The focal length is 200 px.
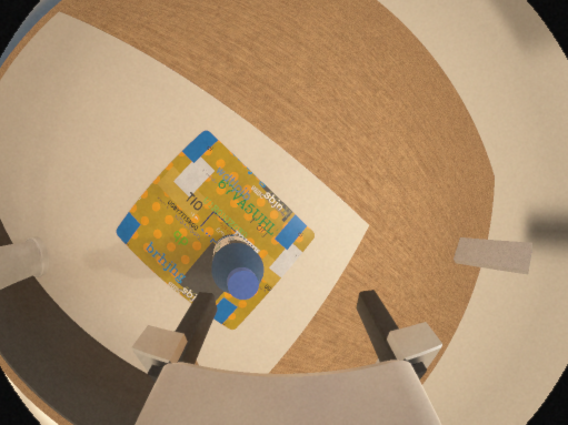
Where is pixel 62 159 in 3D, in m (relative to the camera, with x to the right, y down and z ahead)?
(-0.460, -0.110, 0.221)

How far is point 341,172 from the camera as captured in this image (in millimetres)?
1430

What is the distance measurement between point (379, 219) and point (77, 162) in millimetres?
1795

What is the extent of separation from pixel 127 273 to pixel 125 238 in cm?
6.7

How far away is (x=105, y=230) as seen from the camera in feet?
0.866

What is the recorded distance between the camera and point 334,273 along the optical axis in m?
0.408

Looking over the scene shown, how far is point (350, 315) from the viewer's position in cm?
146.9

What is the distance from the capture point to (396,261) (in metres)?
1.631

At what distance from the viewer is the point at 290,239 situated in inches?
14.76

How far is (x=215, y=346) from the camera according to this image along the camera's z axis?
0.326 m

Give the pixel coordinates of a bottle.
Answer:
(232,260)

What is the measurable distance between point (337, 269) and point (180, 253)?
0.314m

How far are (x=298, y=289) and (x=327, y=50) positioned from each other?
2.018 m

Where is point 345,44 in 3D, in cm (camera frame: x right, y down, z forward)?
(63.7, -174.4, 150.5)

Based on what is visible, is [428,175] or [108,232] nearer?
[108,232]

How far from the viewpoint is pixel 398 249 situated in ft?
5.375

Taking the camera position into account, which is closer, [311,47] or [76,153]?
[76,153]

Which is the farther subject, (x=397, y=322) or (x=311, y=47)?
(x=397, y=322)
